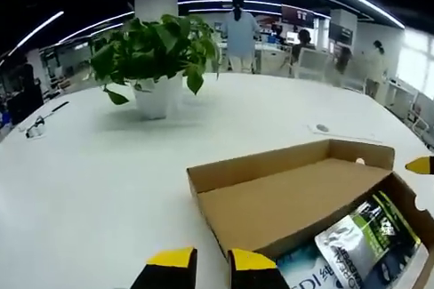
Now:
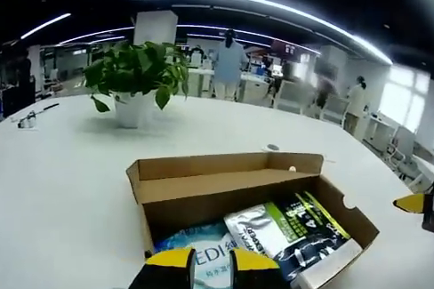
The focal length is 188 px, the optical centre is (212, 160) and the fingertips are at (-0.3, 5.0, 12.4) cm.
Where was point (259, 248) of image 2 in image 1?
[352, 270]
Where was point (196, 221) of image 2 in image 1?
[285, 248]
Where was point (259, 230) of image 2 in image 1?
[350, 249]
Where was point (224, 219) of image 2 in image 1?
[315, 240]
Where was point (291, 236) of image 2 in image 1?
[377, 250]
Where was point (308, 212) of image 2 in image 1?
[387, 217]
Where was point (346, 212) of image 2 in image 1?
[417, 214]
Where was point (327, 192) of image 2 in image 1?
[401, 192]
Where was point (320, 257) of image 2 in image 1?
[400, 268]
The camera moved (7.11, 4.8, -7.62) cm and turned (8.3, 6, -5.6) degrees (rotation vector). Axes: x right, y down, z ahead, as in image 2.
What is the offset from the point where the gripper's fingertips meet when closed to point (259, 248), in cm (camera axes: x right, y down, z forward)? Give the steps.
Match in image 1: (352, 270)
Lens distortion: too large to triangulate
Estimated depth ≈ 20.9 cm
Right of the camera ≈ 5.8 cm
Down from the camera ≈ 10.8 cm
From the fingertips = (right, down, depth) − fingertips = (5.8, 10.8, 20.9) − (-0.3, 5.0, 12.4) = (6.1, 5.8, 8.5) cm
If I closed now, would that point be between the fingertips? no
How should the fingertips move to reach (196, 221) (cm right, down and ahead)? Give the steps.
Match in image 1: (285, 248)
Lens distortion: too large to triangulate
Estimated depth ≈ 23.6 cm
Right of the camera ≈ -2.2 cm
Down from the camera ≈ 8.0 cm
From the fingertips = (right, down, depth) − fingertips = (-2.2, 8.0, 23.6) − (-0.3, 5.0, 12.4) = (-1.9, 3.0, 11.2) cm
If I closed now, would that point be between the fingertips? no
